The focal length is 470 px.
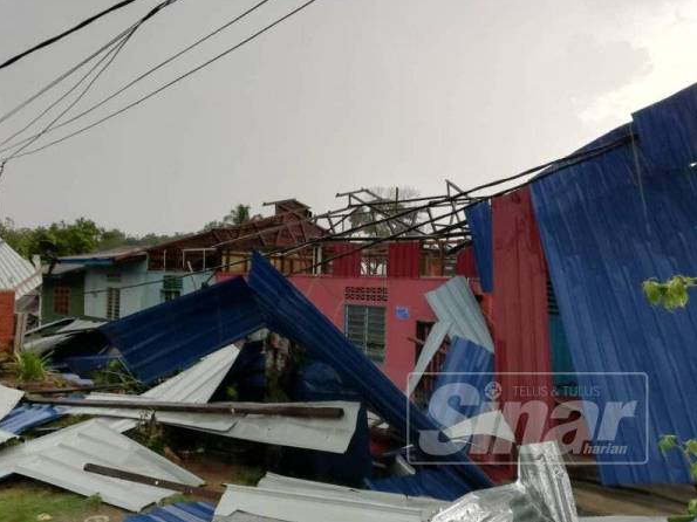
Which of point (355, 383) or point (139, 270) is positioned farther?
point (139, 270)

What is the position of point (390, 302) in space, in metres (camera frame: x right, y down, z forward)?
(0.90, 0.89, 10.02)

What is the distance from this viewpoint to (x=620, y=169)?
4247 mm

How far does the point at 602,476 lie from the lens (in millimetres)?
3630

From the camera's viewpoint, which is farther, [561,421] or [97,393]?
[97,393]

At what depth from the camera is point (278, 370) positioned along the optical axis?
5619 millimetres

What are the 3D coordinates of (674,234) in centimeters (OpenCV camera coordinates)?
(277, -22, 400)

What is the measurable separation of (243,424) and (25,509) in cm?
187

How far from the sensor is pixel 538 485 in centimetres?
238

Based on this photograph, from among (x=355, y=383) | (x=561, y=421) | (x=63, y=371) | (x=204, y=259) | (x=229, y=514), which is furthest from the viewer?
(x=204, y=259)

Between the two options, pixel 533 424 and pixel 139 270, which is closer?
pixel 533 424

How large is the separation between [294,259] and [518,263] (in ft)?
29.9

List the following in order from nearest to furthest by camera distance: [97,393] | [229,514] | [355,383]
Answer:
[229,514], [355,383], [97,393]

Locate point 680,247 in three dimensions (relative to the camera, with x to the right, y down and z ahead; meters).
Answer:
(2.80, -0.11, 3.97)

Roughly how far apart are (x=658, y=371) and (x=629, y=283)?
75 centimetres

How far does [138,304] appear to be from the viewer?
48.5 feet

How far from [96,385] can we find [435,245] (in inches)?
264

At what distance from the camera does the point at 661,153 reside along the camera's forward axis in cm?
398

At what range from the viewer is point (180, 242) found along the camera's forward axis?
49.8 feet

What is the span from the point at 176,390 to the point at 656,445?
547 cm

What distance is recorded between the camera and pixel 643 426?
3.72 meters

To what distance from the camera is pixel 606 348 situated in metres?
3.97

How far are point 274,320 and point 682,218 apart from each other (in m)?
3.69
